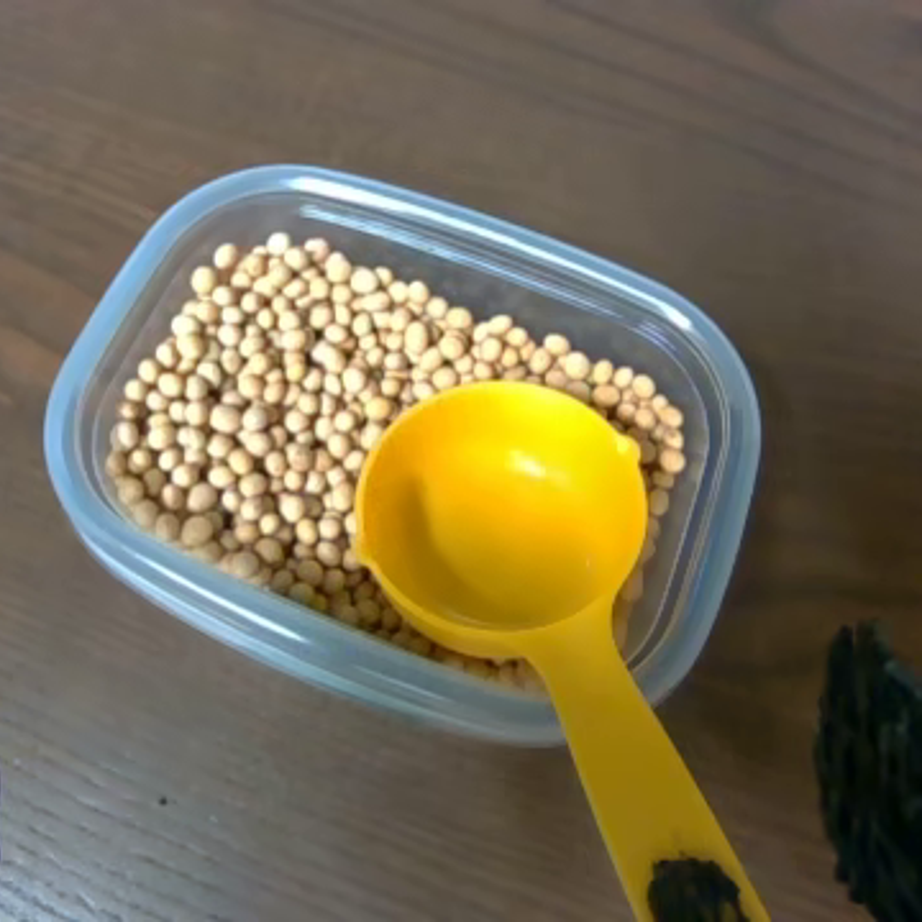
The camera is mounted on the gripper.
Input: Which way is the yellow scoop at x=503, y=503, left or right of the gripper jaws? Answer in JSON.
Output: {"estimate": "right"}
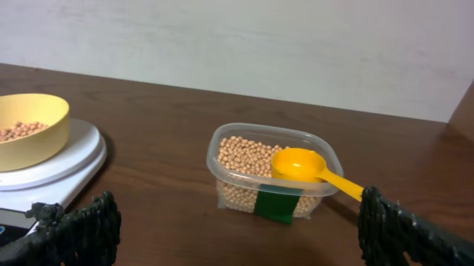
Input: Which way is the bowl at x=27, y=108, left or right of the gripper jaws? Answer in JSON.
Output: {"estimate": "left"}
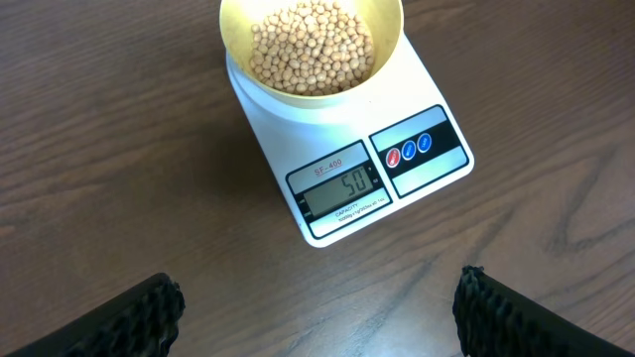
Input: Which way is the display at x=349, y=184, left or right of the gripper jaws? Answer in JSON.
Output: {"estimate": "right"}
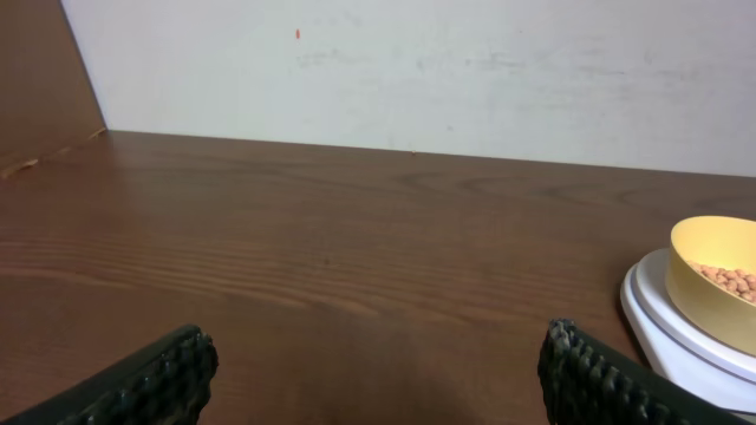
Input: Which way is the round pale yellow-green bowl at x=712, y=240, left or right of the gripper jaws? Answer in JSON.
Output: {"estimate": "right"}
